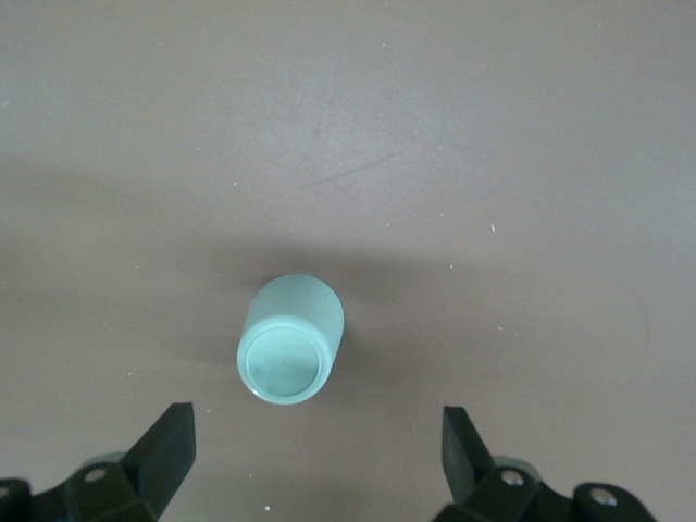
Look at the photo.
<question>Say whether pixel [556, 47] sits closer to the lens than pixel [219, 449] does. (yes/no)</question>
<answer>yes</answer>
<question>i need the depth for pixel [191, 239]</question>
<answer>32.0 cm</answer>
<question>Could you check if pixel [150, 119] is closer to the camera than 60 cm? (yes/no)</question>
<answer>yes</answer>
<question>Please tell me the depth of pixel [551, 257] as seen from the camera.</question>
<answer>32.4 cm</answer>
<question>What depth does the camera see pixel [659, 66] at?</question>
<answer>30.3 cm</answer>
<question>So how far away from us is pixel [444, 188] in this picture?</question>
<answer>31.5 cm</answer>
